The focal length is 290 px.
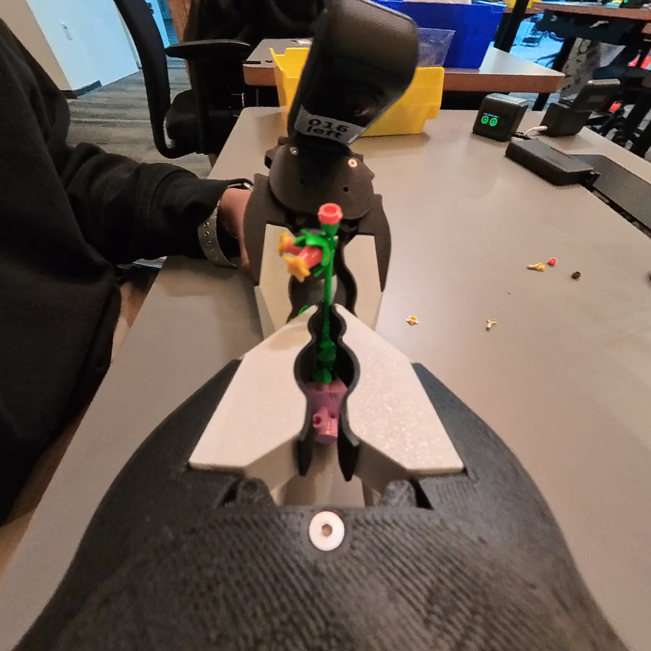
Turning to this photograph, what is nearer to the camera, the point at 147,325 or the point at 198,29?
the point at 147,325

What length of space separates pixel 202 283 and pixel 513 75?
0.866 meters

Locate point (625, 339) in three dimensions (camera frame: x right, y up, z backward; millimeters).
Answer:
(266, -13, -253)

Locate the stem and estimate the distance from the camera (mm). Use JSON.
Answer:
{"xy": [329, 282], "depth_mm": 134}

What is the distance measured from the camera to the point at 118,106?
2.996m

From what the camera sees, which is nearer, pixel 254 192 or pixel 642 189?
pixel 254 192

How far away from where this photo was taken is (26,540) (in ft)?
0.511

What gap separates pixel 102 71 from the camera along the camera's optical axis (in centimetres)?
345.2

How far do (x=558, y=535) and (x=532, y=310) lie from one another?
277 millimetres

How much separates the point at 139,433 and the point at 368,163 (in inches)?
19.68

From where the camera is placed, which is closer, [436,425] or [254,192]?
[436,425]

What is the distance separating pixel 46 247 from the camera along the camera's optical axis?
0.761 ft

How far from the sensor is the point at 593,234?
0.362 m

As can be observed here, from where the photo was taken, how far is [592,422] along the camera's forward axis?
204mm

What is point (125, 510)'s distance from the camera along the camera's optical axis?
5.6 cm

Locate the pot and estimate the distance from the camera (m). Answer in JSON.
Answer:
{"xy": [326, 408], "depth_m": 0.159}

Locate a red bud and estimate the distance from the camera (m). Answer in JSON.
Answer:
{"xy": [330, 213], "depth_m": 0.111}

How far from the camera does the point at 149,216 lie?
0.942 ft

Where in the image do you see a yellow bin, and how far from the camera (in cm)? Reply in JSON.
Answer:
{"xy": [412, 100], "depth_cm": 53.4}

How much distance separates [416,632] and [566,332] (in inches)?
11.90

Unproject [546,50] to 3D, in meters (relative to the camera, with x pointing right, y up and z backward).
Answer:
(3.479, 4.318, -4.593)
